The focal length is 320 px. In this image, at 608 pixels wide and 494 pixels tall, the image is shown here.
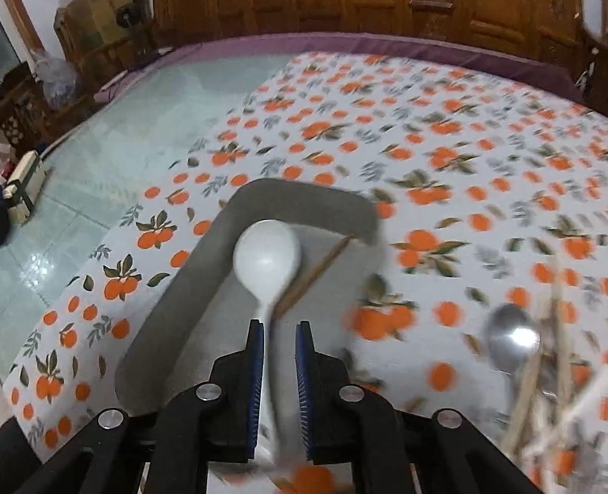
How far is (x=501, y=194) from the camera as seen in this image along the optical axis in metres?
0.282

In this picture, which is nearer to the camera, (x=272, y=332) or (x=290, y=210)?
(x=272, y=332)

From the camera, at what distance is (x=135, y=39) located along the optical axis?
135.0cm

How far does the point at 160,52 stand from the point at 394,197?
177.8cm

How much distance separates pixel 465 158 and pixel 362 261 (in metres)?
0.192

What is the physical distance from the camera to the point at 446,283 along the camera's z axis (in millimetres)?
236

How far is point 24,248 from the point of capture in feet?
1.238

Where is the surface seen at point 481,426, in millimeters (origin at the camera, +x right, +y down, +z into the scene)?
(122, 119, 164)

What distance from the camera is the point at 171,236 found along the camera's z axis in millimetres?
317

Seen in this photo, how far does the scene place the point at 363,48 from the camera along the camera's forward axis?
893mm

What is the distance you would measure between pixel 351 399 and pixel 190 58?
151.9 cm

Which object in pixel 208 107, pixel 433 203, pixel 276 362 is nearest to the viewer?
pixel 276 362

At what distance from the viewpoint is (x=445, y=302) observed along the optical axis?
8.89 inches

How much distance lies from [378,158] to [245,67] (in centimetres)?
45.9

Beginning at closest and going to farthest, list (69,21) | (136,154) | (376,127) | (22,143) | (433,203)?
(433,203) → (376,127) → (136,154) → (22,143) → (69,21)

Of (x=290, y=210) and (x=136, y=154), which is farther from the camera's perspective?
(x=136, y=154)

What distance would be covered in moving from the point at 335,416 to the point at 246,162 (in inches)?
13.47

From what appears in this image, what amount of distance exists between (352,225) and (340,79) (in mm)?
362

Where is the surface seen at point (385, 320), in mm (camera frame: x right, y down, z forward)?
(61, 54, 226)

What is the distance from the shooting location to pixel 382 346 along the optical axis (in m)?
0.214

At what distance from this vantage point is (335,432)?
0.068 meters

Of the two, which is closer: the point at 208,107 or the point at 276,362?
the point at 276,362

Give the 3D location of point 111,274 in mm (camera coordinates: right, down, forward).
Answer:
(-207, 29, 297)
